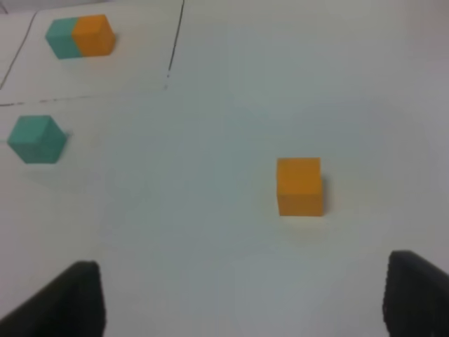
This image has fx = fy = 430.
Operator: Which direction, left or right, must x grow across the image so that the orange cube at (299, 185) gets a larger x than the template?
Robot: right
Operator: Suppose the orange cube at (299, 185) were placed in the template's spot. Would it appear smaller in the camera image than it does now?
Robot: yes
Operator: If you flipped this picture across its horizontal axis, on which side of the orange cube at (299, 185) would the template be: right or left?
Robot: left
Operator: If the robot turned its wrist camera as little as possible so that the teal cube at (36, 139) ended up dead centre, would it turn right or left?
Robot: left
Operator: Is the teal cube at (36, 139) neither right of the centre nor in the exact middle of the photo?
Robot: yes
